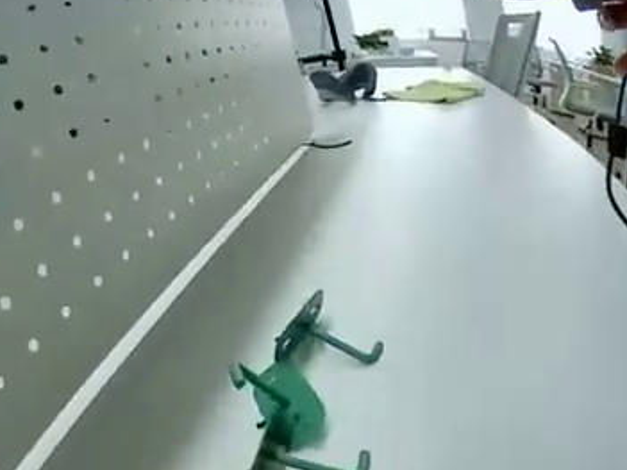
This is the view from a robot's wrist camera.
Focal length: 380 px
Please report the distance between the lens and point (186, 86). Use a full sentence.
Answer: In this image, the depth of point (186, 86) is roughly 25.6 cm.
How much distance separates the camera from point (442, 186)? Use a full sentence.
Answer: Point (442, 186) has a depth from the camera of 34.6 cm.
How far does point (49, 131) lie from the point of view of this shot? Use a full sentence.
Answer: Measured from the camera, point (49, 131) is 14.6 cm away.
